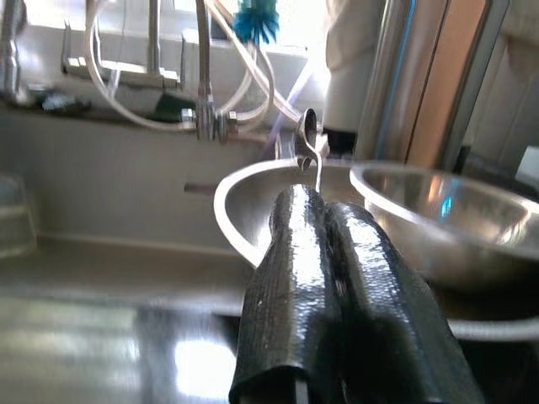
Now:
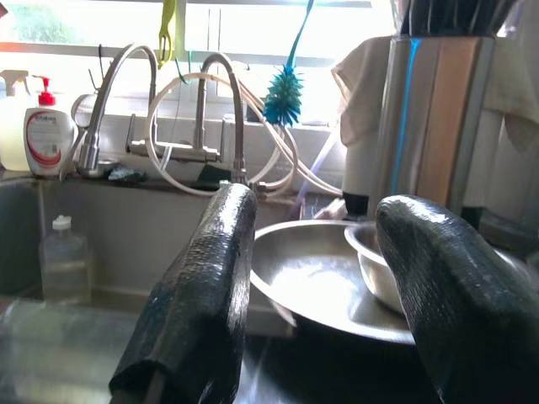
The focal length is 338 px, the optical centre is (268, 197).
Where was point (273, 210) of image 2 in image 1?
[244, 148]
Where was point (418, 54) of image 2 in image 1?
out of view
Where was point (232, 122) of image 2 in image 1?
[195, 40]
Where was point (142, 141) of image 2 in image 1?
[82, 61]
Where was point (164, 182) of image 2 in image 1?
[114, 113]
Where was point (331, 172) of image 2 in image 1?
[309, 104]
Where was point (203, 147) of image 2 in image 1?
[159, 71]
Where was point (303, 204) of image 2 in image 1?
[278, 140]
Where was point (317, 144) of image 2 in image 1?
[293, 71]
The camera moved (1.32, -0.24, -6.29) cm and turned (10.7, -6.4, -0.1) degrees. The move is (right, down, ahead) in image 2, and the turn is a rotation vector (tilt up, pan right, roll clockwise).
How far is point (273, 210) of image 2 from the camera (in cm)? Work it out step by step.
Match in image 1: (244, 148)
Lens distortion: small
Without the rotation = (244, 148) rotated by (-10.7, 6.4, 0.1) degrees = (282, 212)
Shift in x = 282 - 273 = 9 px, too small to triangulate
Depth ≈ 61.7 cm
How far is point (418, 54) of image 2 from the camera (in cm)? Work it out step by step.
Match in image 1: out of view, so can't triangulate
Depth ≈ 38.1 cm
